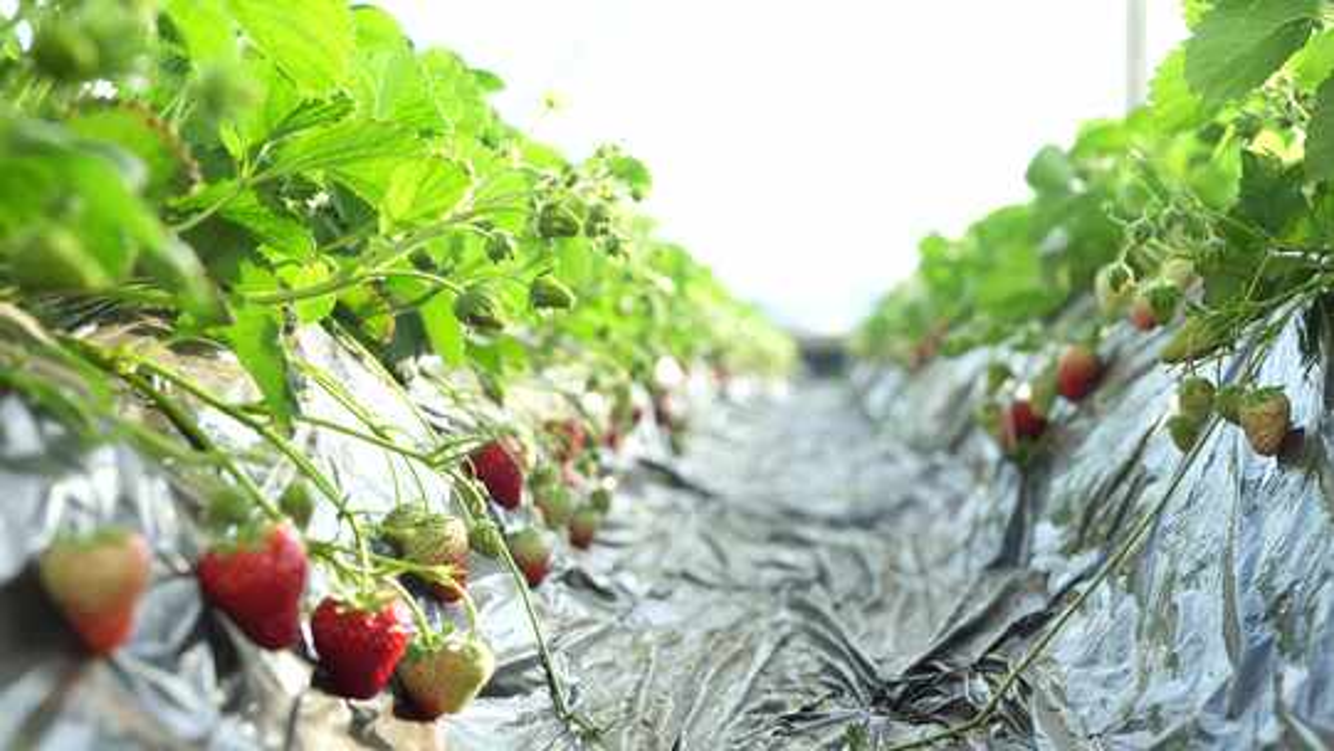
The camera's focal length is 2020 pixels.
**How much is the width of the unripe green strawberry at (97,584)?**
approximately 3.1 cm

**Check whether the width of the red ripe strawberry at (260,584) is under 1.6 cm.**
no

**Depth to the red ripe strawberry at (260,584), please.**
approximately 68.7 cm

